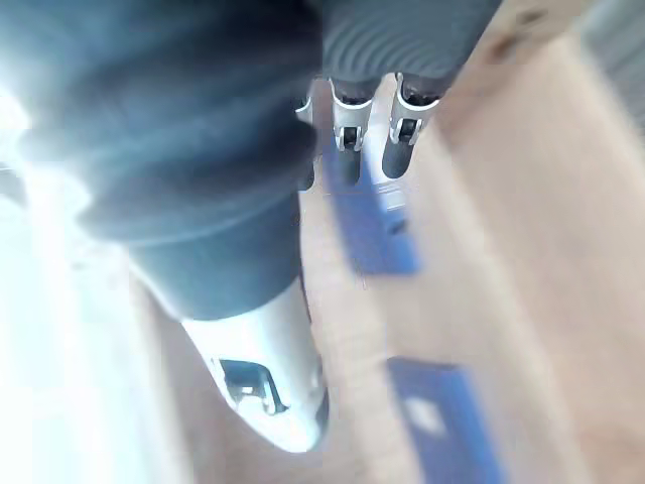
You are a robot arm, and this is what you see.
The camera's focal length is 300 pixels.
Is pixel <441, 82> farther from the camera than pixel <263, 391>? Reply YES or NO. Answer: YES.
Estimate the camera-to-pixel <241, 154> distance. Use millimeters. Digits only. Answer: 50
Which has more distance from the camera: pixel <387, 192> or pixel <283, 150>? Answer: pixel <387, 192>
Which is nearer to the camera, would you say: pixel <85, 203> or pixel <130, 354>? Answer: pixel <85, 203>
